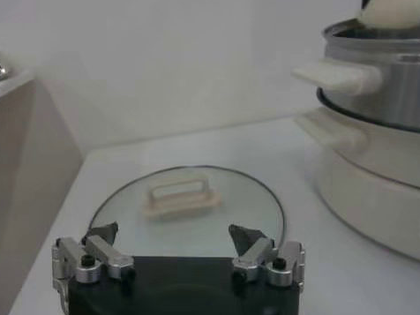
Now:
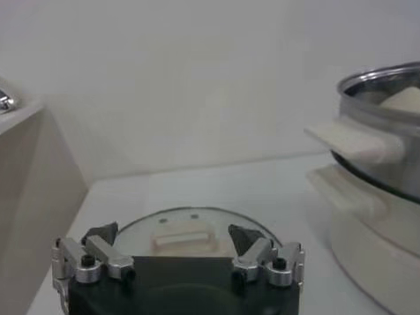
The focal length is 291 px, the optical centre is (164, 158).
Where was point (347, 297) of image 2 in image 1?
[333, 233]
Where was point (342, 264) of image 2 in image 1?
[330, 204]
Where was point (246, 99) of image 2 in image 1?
[236, 61]
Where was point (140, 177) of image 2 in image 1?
[135, 144]
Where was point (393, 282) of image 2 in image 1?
[375, 211]
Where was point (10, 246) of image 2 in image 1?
[10, 220]
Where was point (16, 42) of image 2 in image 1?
[3, 10]
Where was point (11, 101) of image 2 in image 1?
[2, 70]
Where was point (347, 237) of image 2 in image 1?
[333, 178]
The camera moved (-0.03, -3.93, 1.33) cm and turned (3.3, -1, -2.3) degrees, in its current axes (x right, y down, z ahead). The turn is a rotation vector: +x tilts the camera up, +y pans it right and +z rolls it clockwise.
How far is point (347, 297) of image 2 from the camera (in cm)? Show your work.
In image 1: (333, 233)
Lens distortion: small
Without the rotation = (333, 233) rotated by (-3.3, 1, 2.3) degrees = (339, 259)
Parallax in y = 259 − 297 = -38 px
Pixels from centre = 259 − 158 = 101 px
Depth = (focal length × move down − pixels from centre × move ahead) / parallax = (291 × (-3.93) − 101 × 1.33) / (-38) = (-1143.63 − 134.33) / (-38) = -1277.96 / (-38) = 33.6 cm
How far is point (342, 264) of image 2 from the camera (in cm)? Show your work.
In image 1: (330, 204)
Lens distortion: small
Without the rotation = (330, 204) rotated by (-3.3, 1, 2.3) degrees = (336, 229)
Parallax in y = 229 − 264 = -35 px
Pixels from centre = 229 − 158 = 71 px
Depth = (focal length × move down − pixels from centre × move ahead) / parallax = (291 × (-3.93) − 71 × 1.33) / (-35) = (-1143.63 − 94.43) / (-35) = -1238.06 / (-35) = 35.4 cm
